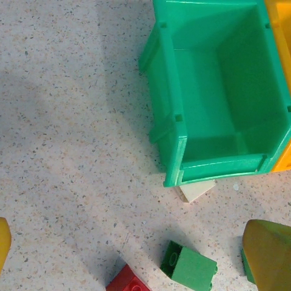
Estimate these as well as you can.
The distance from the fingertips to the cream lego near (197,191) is 18 cm.
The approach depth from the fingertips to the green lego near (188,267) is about 8 cm.
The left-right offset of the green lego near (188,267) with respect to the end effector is 6 cm to the right.
